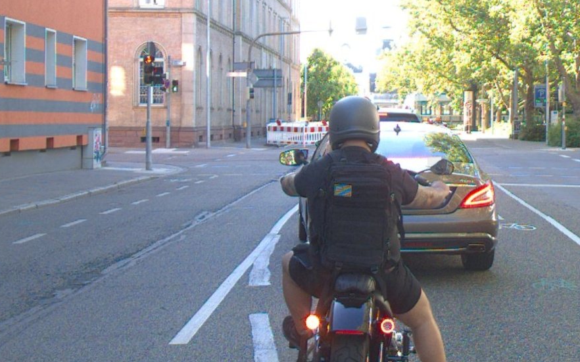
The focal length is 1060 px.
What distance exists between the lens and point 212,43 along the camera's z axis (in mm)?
53677

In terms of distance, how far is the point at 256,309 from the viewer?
8.65 m

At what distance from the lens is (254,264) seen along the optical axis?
11333mm

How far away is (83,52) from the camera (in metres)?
30.2

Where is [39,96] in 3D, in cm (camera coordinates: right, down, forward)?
(-594, -193, 2605)

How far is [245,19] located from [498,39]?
1693 centimetres

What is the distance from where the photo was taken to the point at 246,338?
7474 millimetres

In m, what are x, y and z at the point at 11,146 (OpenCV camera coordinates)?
(-6.20, -0.77, 24.68)

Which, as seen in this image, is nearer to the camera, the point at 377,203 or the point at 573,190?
the point at 377,203

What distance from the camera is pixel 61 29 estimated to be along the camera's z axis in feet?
90.8

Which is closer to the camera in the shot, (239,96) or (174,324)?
(174,324)

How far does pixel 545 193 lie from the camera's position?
21582 mm

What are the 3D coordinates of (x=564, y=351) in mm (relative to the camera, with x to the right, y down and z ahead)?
(1816, 1081, 6962)

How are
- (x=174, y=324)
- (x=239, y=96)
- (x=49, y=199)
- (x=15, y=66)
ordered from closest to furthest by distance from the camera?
(x=174, y=324) < (x=49, y=199) < (x=15, y=66) < (x=239, y=96)

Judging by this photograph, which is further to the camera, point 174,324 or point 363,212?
point 174,324

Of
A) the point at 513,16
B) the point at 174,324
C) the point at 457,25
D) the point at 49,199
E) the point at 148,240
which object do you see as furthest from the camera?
the point at 457,25

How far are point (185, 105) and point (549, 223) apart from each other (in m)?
34.9

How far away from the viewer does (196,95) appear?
49.4 m

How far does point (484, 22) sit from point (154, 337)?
211 feet

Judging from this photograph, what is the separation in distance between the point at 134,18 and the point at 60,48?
70.7 feet

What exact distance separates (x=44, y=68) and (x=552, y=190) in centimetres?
1250

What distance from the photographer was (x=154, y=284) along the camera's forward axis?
10.2 meters

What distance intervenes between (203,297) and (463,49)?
66.8 metres
